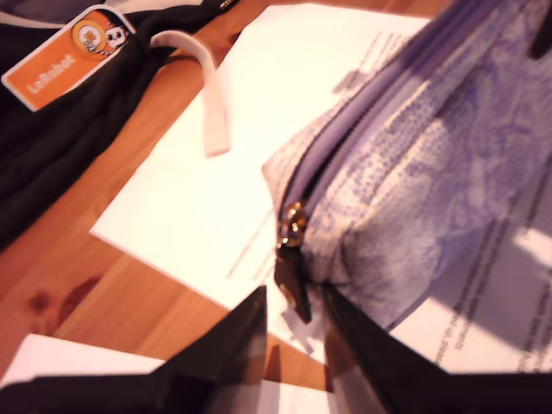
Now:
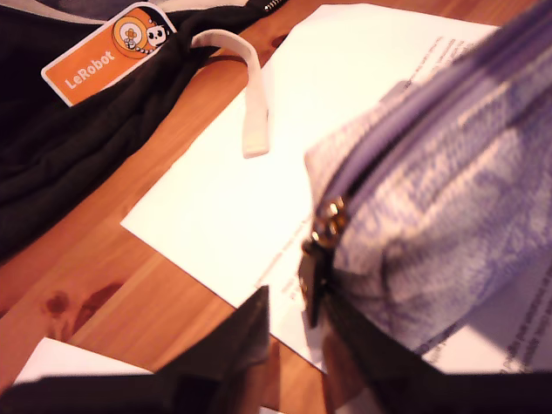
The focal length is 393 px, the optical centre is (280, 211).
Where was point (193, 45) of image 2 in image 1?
[152, 45]
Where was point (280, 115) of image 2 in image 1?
[240, 111]
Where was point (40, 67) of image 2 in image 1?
[1, 74]
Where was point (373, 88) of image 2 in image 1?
[324, 82]
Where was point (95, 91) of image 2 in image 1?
[58, 94]
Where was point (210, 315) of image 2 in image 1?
[186, 300]
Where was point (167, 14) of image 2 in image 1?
[125, 15]
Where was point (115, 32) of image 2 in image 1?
[74, 36]
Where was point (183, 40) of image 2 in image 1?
[142, 40]
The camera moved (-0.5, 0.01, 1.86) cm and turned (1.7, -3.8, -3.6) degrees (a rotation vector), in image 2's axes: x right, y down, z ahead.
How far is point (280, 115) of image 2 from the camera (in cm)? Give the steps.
Match in image 1: (240, 111)
Lens distortion: small
Without the rotation = (240, 111) rotated by (-1.7, 3.8, 3.6) degrees = (272, 122)
Shift in x = 272 - 280 = -8 px, too small to triangulate
Depth by eye ≈ 23.8 cm
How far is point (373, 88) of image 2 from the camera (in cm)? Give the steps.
Match in image 1: (324, 82)
Lens distortion: small
Without the rotation = (324, 82) rotated by (-1.7, 3.8, 3.6) degrees = (358, 97)
Shift in x = 358 - 373 = -15 px
Pixels from centre = 358 - 280 = 78 px
Depth = (focal length * move right - pixels from centre * move ahead) / shift = (393 * (-0.5) - 78 * 1.86) / (-15) = (-196.5 - 145.08) / (-15) = -341.58 / (-15) = 22.8 cm
